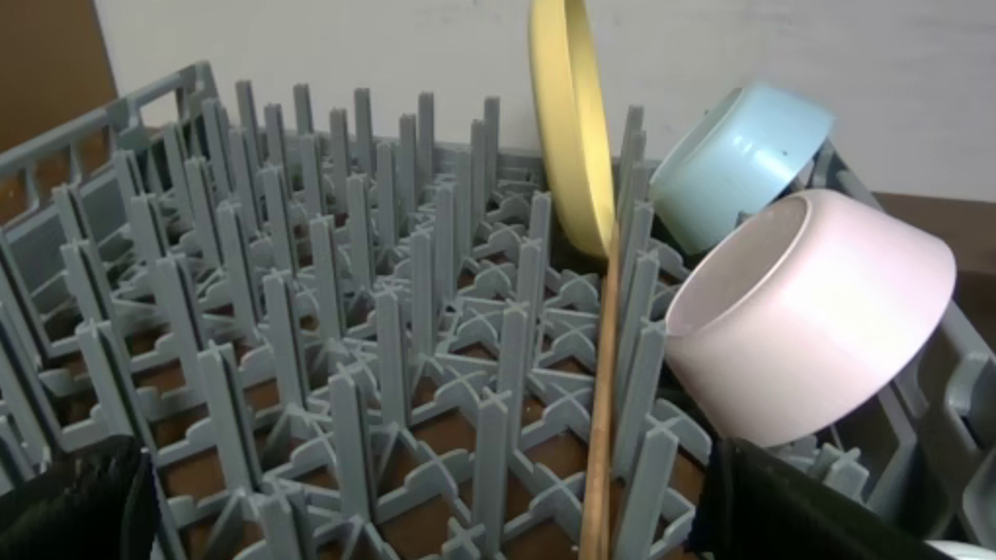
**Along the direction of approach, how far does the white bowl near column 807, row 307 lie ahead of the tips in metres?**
0.12 m

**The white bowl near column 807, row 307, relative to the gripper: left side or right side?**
Right

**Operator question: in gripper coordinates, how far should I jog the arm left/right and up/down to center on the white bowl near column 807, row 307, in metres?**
Right by 0.14 m, down by 0.04 m

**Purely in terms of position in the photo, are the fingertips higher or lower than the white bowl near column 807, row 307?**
Lower

